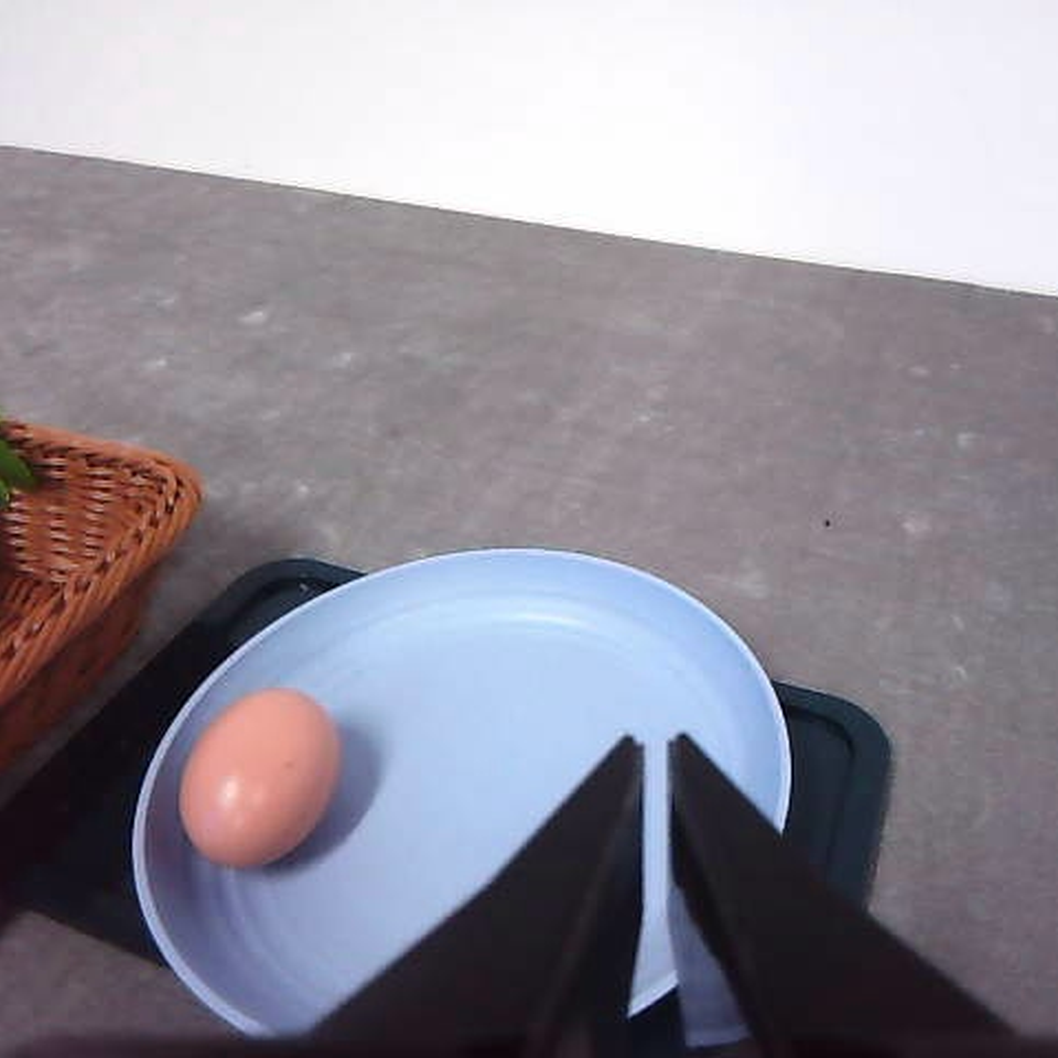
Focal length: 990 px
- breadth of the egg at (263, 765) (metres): 0.042
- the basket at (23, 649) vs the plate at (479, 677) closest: basket
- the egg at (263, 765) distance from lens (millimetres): 291
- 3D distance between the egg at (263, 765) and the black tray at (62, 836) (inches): 3.2
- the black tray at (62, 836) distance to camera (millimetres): 316
